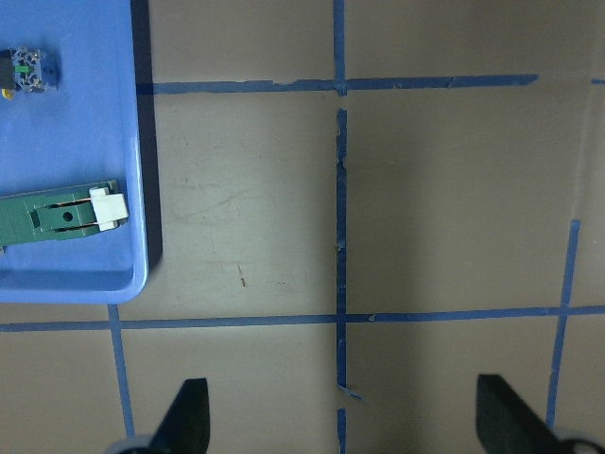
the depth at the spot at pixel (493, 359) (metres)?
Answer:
About 0.487 m.
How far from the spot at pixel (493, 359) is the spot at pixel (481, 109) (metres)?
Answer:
About 0.272 m.
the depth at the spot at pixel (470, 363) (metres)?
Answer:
About 0.488 m.
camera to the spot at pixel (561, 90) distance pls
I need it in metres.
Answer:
About 0.415 m.
